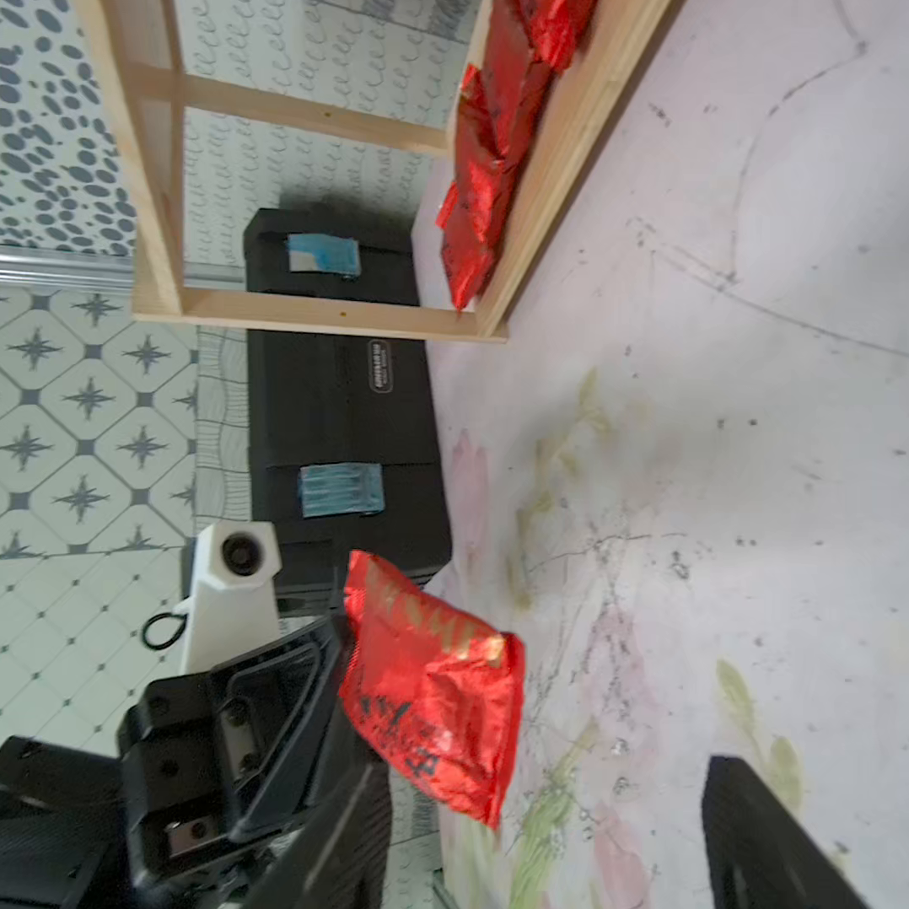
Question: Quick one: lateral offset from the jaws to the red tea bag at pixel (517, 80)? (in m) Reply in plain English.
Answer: The lateral offset of the red tea bag at pixel (517, 80) from the gripper fingertips is 0.014 m left.

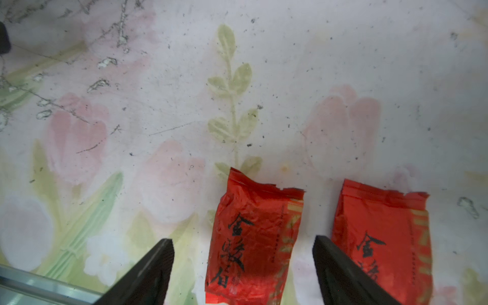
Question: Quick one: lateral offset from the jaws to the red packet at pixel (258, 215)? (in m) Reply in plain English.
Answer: The lateral offset of the red packet at pixel (258, 215) from the gripper fingertips is 0.010 m right.

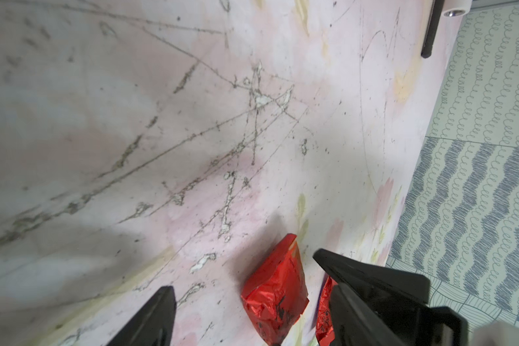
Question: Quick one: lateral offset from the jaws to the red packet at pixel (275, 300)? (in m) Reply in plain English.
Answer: The lateral offset of the red packet at pixel (275, 300) from the gripper fingertips is 0.015 m right.

